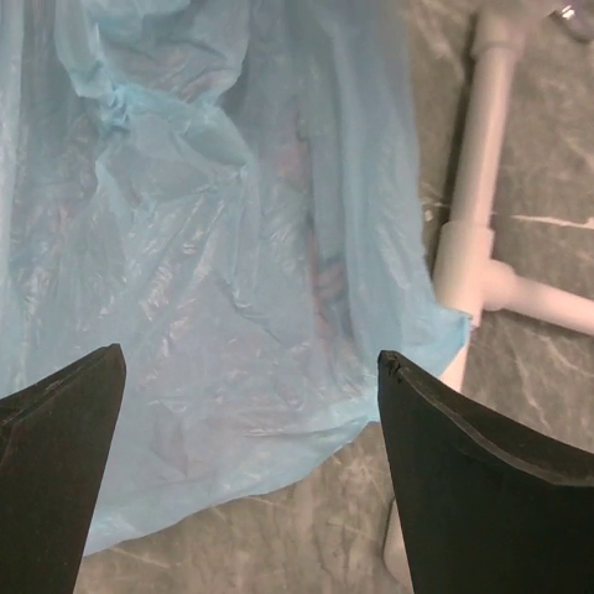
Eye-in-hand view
Query: How much further along its pointing direction must the tool tip go to reach the level of the bag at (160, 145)?
Result: Roughly 11.8 cm
Query: How far left or right of the fingertips is the bag?
Result: Left by 4.1 cm
